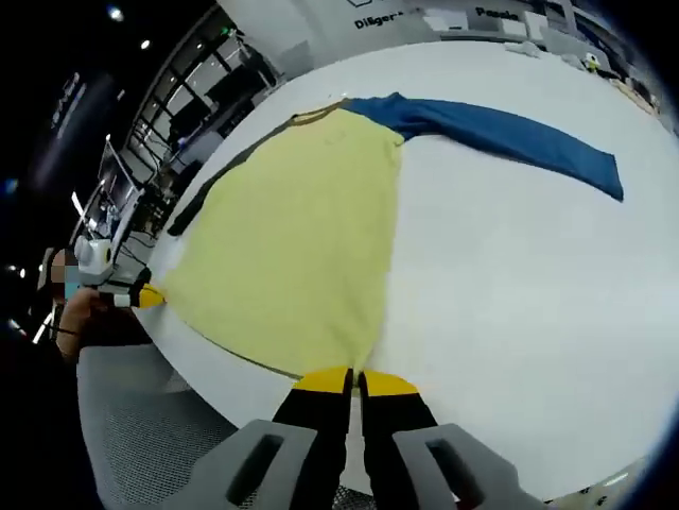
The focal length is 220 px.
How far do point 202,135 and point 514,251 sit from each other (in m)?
2.44

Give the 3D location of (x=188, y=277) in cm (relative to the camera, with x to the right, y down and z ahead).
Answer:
(-24.6, 1.8, 27.2)

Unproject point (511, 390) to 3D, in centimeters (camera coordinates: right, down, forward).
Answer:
(9.6, 7.4, 9.3)

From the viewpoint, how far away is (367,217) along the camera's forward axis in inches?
7.45

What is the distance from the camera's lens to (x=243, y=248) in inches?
9.51

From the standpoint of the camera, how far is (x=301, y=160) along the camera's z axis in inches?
11.08

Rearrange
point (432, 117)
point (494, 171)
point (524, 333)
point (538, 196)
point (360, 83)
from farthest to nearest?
point (360, 83)
point (432, 117)
point (494, 171)
point (538, 196)
point (524, 333)

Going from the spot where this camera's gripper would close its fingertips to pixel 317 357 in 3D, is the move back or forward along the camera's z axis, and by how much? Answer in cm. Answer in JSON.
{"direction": "forward", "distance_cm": 2.2}

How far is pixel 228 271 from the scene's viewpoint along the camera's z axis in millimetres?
235

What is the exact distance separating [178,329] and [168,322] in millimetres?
52

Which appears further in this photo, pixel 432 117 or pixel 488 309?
pixel 432 117

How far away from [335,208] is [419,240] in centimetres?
8.9

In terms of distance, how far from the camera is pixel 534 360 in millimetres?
94

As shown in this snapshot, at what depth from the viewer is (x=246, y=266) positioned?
0.736 ft

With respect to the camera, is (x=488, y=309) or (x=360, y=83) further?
(x=360, y=83)

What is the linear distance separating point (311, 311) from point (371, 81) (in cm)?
51.0

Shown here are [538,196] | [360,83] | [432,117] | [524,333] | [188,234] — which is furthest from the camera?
[360,83]

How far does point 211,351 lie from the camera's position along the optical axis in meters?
0.19

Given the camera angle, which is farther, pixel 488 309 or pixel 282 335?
pixel 282 335

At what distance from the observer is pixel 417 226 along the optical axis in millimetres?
170

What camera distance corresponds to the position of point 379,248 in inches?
6.71

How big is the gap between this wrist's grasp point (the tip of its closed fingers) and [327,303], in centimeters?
5.6

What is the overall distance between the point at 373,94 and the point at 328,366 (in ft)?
1.45

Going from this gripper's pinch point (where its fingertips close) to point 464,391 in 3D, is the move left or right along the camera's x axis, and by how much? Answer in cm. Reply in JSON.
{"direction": "right", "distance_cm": 5.5}

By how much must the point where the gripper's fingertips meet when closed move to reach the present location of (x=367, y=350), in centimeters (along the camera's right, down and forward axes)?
(-0.1, -0.1, 1.0)

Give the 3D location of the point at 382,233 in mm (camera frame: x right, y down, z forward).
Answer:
(25, -26, 176)
